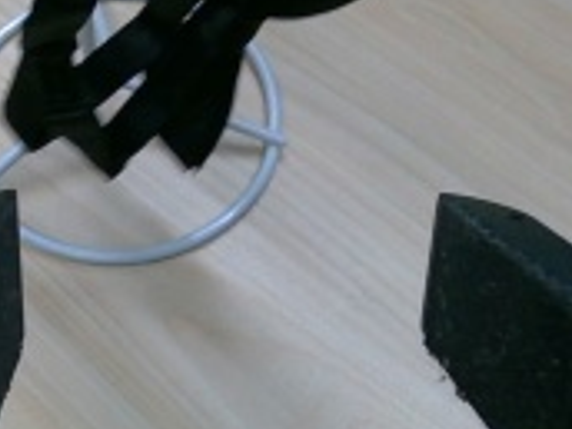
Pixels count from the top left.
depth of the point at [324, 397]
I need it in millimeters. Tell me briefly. The point at [324, 397] appears at a camera distance of 259 mm.
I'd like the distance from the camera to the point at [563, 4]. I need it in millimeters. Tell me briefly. From where the picture was taken, the point at [563, 4] is about 361 mm away.
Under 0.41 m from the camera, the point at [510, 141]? Yes.
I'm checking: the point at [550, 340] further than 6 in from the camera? No.
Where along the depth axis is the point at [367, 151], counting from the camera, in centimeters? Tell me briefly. The point at [367, 151] has a depth from the camera of 31 cm.
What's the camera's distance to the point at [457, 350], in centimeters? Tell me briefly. Along the camera's viewing axis, the point at [457, 350] is 10 cm out.
